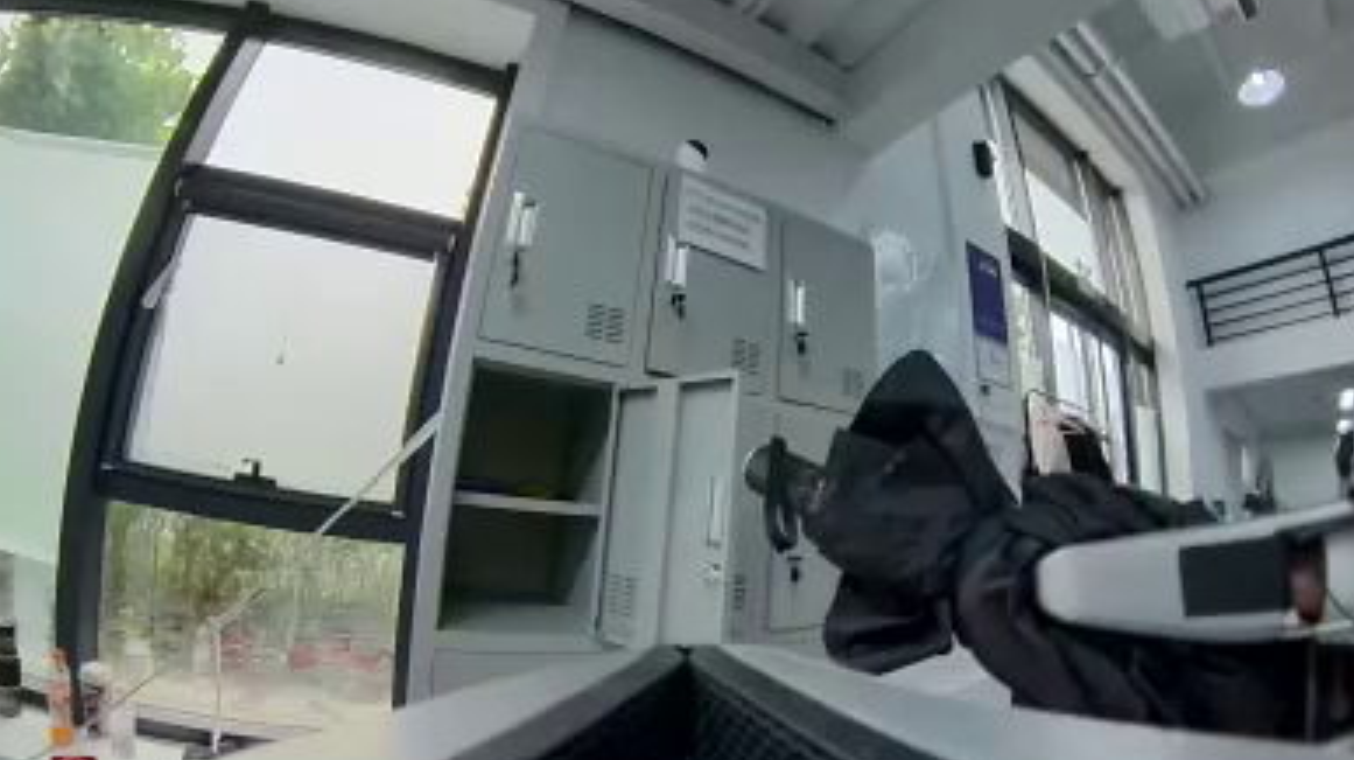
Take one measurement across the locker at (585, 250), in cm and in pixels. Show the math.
Actual span ≈ 24.2 cm
Edge pixels: (505, 237), (640, 259)
Apparent span = √((640 − 505)² + (259 − 237)²) = 137 px
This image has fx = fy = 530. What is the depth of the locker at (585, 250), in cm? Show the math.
Depth = focal length × actual span / apparent span = 530 × 24.2 / 137 = 93.6 cm
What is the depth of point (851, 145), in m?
1.913
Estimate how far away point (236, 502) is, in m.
1.127
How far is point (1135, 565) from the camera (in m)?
0.119
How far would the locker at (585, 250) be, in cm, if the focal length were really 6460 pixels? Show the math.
Depth = focal length × actual span / apparent span = 6460 × 24.2 / 137 = 1141.1 cm
